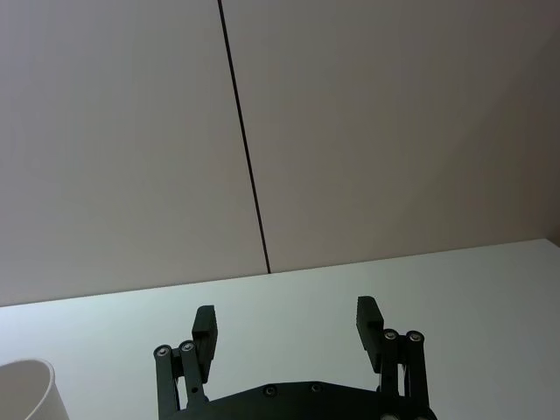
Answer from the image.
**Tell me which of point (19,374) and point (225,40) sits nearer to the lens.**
Point (19,374).

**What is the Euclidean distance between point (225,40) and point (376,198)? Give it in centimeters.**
About 28.8 cm.

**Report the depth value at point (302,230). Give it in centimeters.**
About 51.6 cm.

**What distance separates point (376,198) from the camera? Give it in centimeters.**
About 49.2 cm.

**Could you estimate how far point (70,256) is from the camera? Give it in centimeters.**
About 53.7 cm.

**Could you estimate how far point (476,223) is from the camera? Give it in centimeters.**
About 50.7 cm.

